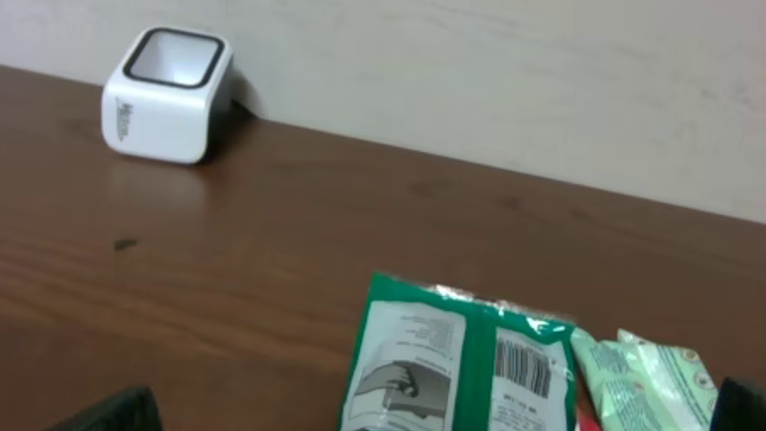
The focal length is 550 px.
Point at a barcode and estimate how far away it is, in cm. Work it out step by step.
Position in the image: (523, 365)
Endpoints: (495, 352), (549, 378)
Span in the image = √((549 - 495)² + (378 - 352)²) = 60 px
Physical span ≈ 3.5 cm
Depth = focal length × physical span / span in the image = 550 × 3.5 / 60 = 32.1 cm
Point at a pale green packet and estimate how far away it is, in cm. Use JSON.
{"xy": [651, 384], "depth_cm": 32.7}
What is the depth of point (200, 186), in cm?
46.6
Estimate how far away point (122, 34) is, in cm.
57.7
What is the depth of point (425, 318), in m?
0.335
